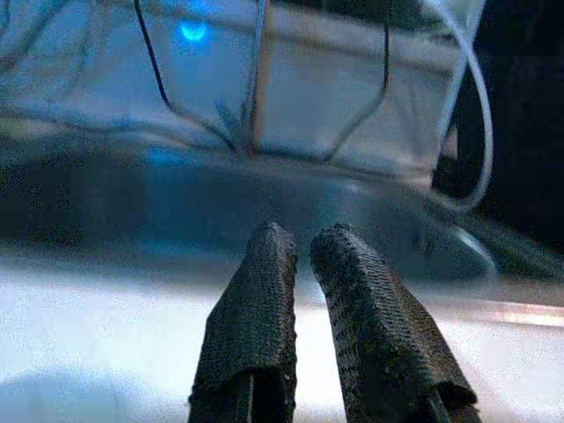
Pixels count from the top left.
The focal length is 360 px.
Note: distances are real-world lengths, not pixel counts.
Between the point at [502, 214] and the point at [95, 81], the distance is 59.7 cm.
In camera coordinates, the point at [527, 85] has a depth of 37.7 cm.
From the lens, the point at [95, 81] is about 54.8 cm away.
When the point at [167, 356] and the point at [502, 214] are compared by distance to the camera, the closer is the point at [167, 356].
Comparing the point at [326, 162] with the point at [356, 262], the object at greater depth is the point at [326, 162].
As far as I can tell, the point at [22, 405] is 10.6 cm from the camera.
